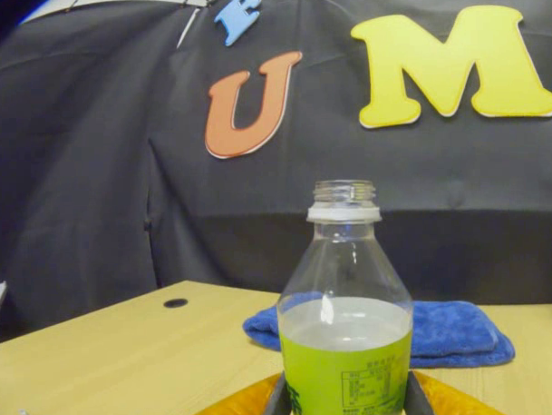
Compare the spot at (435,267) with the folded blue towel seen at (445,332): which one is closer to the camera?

the folded blue towel seen at (445,332)

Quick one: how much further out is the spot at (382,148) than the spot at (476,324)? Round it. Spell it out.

nineteen centimetres

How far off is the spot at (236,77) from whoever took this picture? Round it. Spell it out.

seventy-seven centimetres

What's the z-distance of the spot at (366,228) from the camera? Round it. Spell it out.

eleven centimetres

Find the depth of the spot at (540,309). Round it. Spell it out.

thirty centimetres

